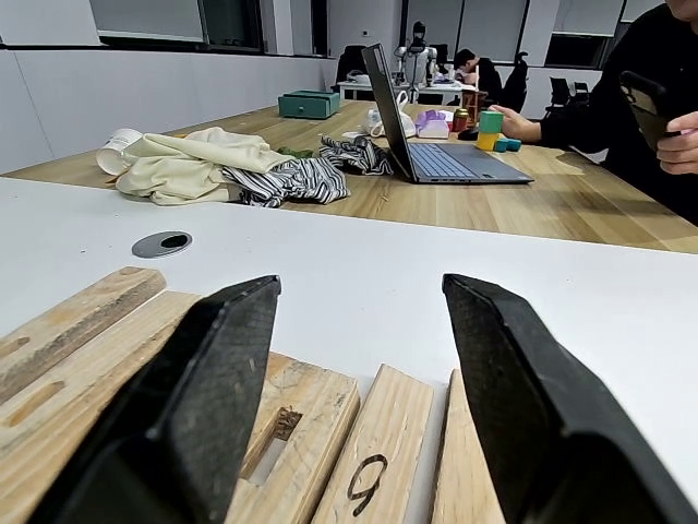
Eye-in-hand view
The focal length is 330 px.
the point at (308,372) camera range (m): 0.188
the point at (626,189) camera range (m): 0.613
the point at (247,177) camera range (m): 0.486
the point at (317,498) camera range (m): 0.140
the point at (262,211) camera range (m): 0.435
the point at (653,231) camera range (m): 0.454
